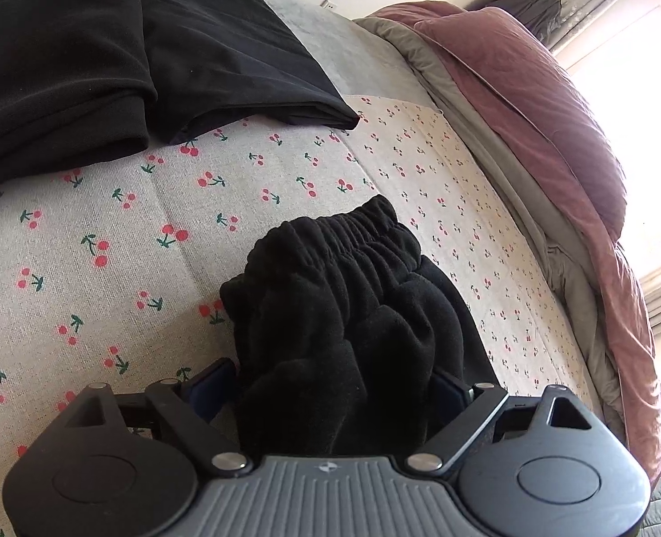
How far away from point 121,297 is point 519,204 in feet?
2.021

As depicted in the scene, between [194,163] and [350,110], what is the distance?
0.160 m

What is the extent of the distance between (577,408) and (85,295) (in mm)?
177

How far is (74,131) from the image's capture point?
0.335ft

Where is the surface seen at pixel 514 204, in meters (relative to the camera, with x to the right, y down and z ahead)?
(0.339, -0.122, 0.539)

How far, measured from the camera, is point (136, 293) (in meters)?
0.127

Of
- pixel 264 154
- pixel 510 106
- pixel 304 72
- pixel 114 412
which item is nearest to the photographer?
pixel 114 412

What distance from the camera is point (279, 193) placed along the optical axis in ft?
0.670

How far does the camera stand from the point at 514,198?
53.8cm

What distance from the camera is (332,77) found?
339 mm

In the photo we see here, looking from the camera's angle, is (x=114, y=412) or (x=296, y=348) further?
(x=296, y=348)

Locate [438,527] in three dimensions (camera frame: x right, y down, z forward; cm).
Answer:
(1.8, 4.1, 3.9)

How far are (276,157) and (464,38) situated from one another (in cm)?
60.7

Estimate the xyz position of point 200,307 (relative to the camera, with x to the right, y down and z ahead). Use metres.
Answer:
(-0.059, 0.017, 0.143)

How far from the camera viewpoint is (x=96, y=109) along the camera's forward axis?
0.107 m

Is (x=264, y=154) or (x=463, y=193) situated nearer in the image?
(x=264, y=154)

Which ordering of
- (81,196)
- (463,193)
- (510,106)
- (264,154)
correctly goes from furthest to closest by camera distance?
(510,106), (463,193), (264,154), (81,196)

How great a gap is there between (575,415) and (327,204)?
0.195 metres

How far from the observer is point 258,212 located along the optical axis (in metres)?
0.187

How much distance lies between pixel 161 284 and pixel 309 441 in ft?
0.309

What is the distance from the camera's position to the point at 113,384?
0.345 ft

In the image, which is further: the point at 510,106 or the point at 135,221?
the point at 510,106

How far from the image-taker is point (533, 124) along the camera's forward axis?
526 millimetres
